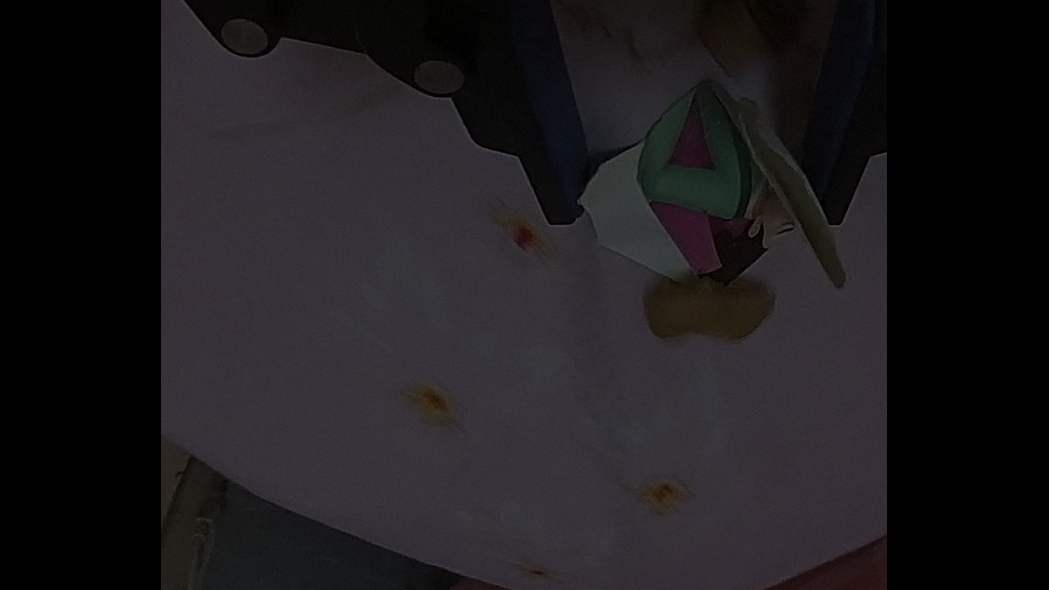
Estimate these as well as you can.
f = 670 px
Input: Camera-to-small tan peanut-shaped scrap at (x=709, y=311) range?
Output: about 13.6 cm
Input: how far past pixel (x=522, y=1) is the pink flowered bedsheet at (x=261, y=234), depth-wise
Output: about 5.9 cm
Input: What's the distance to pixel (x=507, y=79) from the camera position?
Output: about 8.7 cm
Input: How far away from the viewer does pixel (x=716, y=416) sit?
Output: about 15.5 cm
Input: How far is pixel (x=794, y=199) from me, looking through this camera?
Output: about 10.6 cm
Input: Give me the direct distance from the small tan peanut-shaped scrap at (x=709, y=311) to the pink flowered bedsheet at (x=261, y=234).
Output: about 9.8 cm
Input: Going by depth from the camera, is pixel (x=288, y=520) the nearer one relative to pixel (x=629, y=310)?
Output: no
